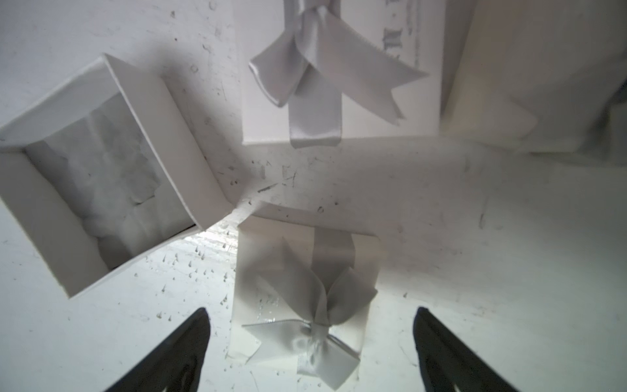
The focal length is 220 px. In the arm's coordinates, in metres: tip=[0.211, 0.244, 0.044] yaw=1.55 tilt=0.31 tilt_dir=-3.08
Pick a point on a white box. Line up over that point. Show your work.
White box: pixel (77, 260)
Going straight down, the gripper lands at: (313, 303)
Gap right in the picture ≈ -0.112 m
Gap up in the picture ≈ 0.019 m
Picture right, in the arm's axes = (cos(yaw), sin(yaw)) = (cos(1.55), sin(1.55)) = (0.021, 1.000)
Picture up, in the arm's axes = (-sin(yaw), cos(yaw)) = (-1.000, 0.021)
Move = gap right · picture right + gap up · picture up = -0.112 · (0.021, 1.000) + 0.019 · (-1.000, 0.021) = (-0.021, -0.112) m
Goal = tip + move = (0.211, 0.244) + (-0.021, -0.112) = (0.190, 0.132) m
Length of the move = √((-0.021)² + (-0.112)²) = 0.114 m
Lined up before the move (within 0.02 m)? 0.114 ≥ 0.02, so no
